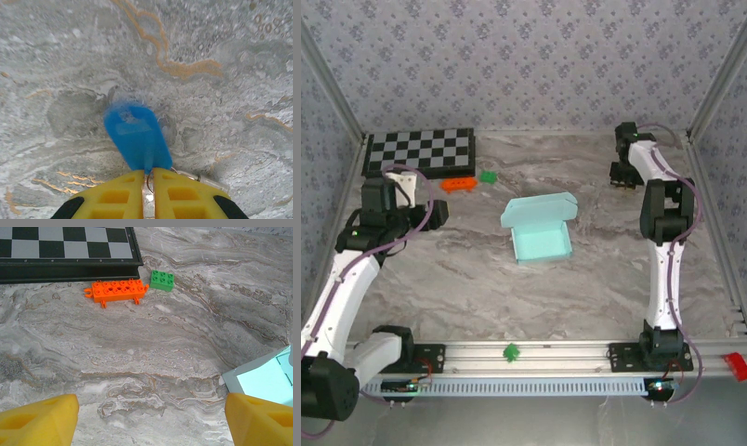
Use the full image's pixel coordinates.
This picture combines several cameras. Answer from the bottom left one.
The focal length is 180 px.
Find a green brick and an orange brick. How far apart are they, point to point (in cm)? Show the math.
Green brick: at (162, 279), depth ≈ 36.9 cm
Orange brick: at (117, 291), depth ≈ 33.3 cm
Offset in the image plane ≈ 9.2 cm
Depth offset = 36.9 - 33.3 = 3.6 cm
Total distance = √(offset in the image plane² + depth offset²) = √(9.2² + 3.6²) = 9.9 cm
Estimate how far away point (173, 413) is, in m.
0.291
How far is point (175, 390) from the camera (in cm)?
30.7
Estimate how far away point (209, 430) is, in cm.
29.3
